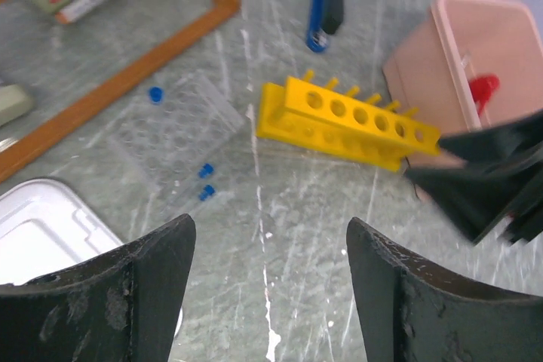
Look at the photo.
Looking at the gripper, you'd find the yellow tube rack seen at x=307, y=102 off to the right in this shot.
To reach the yellow tube rack seen at x=307, y=102, the small blue-capped vial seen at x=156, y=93 would have to move horizontally in the image, toward the right.
